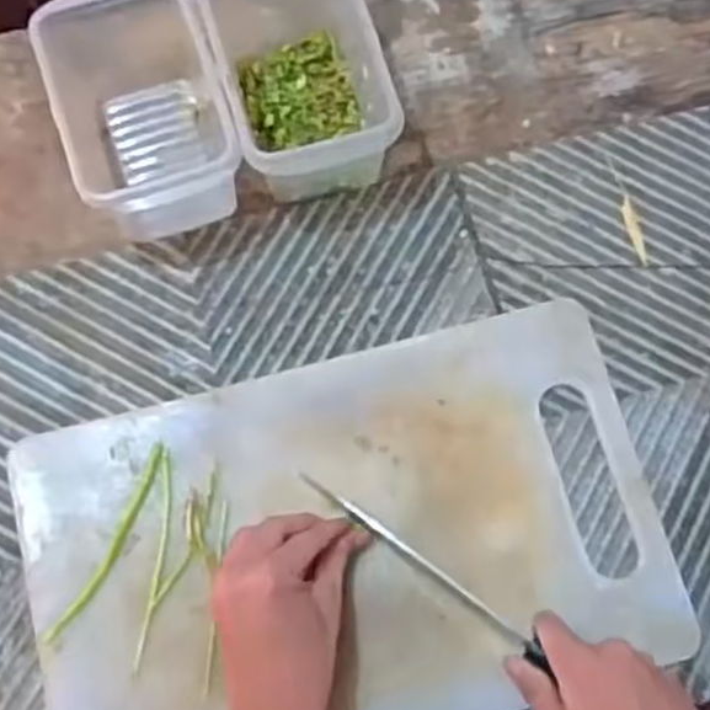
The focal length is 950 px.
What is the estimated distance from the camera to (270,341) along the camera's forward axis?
0.657m

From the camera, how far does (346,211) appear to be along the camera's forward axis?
2.239ft

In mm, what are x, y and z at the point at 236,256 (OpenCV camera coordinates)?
(-83, -70, 676)

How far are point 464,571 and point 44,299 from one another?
0.341 metres

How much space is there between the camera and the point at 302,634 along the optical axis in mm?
529

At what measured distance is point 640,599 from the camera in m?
0.592

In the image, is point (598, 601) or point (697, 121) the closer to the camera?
point (598, 601)

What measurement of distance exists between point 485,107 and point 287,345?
239 millimetres

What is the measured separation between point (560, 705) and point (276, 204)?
38.7 centimetres

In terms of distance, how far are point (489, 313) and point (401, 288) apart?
0.064 metres

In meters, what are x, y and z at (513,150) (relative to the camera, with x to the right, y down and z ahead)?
(0.117, -0.151, 0.695)

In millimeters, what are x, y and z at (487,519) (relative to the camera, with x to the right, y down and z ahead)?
(85, 106, 604)

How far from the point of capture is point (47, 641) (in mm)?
597

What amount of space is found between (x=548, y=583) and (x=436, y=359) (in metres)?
0.165

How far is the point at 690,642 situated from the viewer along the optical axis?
58.5cm

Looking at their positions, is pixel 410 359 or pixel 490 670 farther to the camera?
pixel 410 359

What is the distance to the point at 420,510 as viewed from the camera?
607 millimetres

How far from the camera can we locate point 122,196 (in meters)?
0.610

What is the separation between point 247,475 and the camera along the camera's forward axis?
624 mm

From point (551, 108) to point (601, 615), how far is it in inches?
14.56
